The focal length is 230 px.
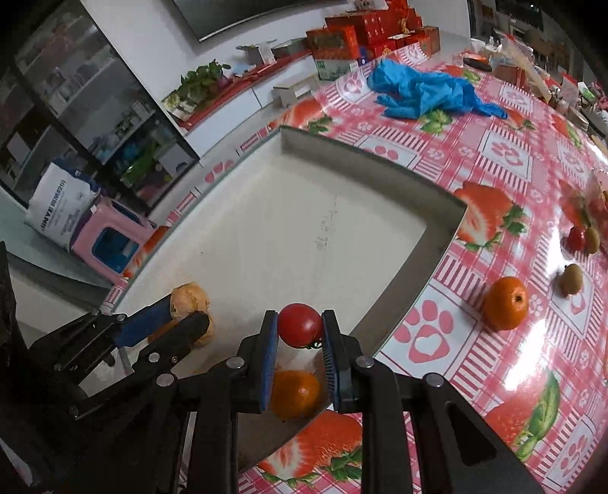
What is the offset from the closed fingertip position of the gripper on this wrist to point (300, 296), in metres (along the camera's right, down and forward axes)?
(0.001, -0.009, 0.048)

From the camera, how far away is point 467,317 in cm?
13.3

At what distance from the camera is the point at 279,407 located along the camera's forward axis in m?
0.12

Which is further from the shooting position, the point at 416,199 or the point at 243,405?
the point at 416,199

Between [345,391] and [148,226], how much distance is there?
4.234 ft

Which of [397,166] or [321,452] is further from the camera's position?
[397,166]

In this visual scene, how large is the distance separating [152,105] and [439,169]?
4.550 feet

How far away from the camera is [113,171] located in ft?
3.13

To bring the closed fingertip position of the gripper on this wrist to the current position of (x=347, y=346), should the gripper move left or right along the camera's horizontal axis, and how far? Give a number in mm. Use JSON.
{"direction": "right", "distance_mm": 19}

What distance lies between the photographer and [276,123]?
244mm

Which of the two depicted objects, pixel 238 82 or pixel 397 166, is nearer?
pixel 397 166

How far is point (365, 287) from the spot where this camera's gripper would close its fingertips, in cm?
6.3

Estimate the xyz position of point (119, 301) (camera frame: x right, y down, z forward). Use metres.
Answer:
(-0.198, 0.046, 0.201)

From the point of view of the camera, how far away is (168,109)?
106.9cm

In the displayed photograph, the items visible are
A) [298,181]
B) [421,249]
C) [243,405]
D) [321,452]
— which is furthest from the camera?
[298,181]

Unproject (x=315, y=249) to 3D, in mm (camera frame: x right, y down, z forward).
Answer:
(15, -8, 191)

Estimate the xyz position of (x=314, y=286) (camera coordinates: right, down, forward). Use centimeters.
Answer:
(1.2, 2.0, 17.8)

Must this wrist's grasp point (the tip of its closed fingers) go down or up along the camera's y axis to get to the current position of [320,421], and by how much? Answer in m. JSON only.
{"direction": "down", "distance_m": 0.077}

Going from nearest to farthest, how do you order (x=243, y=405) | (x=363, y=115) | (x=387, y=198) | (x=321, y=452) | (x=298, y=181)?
(x=243, y=405)
(x=321, y=452)
(x=387, y=198)
(x=298, y=181)
(x=363, y=115)

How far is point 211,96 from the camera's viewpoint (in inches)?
46.91

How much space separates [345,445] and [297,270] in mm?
140

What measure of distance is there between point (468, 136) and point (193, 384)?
13.46 inches

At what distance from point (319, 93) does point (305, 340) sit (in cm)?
30.1

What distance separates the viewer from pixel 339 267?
0.18 metres

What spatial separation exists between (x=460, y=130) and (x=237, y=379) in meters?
0.33

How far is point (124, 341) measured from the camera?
0.11 m

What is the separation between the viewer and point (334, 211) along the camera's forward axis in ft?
0.66
